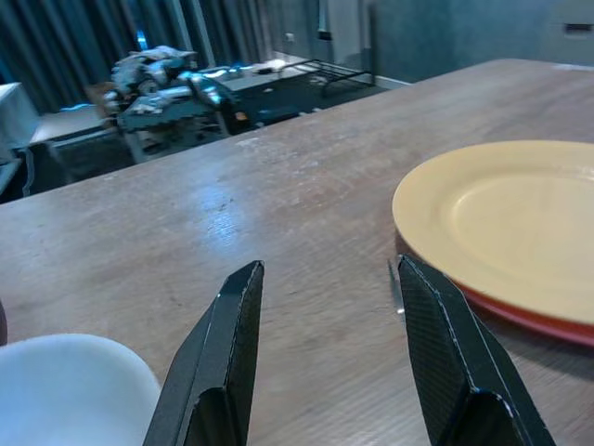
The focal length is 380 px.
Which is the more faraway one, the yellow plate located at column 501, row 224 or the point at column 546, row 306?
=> The yellow plate located at column 501, row 224.
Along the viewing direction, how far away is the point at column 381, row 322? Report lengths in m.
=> 0.213 metres.
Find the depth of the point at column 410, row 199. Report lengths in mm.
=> 282 millimetres.
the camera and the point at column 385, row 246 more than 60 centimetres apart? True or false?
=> False.
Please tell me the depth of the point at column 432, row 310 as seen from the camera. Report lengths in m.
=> 0.083 metres.
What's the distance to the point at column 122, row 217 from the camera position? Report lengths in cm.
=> 37.4 centimetres.
